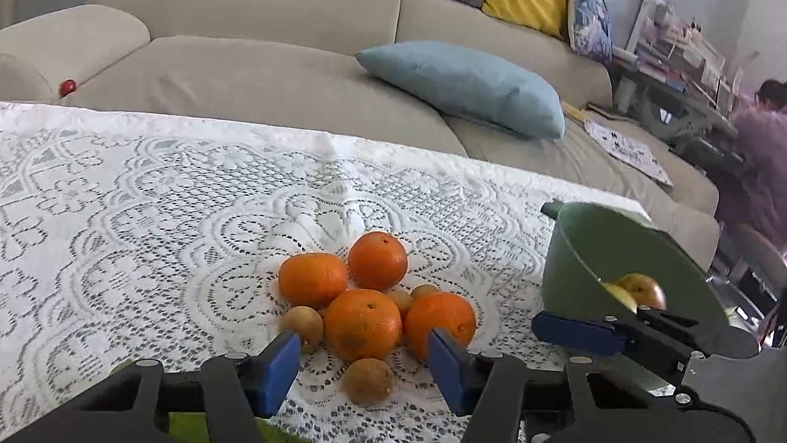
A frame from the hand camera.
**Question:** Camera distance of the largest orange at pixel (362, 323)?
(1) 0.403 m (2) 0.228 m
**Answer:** 2

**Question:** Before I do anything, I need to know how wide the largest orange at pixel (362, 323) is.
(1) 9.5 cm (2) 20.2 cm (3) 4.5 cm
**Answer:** 3

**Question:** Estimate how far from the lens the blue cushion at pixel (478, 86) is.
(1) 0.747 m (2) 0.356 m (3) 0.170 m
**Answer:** 1

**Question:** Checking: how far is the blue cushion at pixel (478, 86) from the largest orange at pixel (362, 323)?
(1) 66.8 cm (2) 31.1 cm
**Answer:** 1

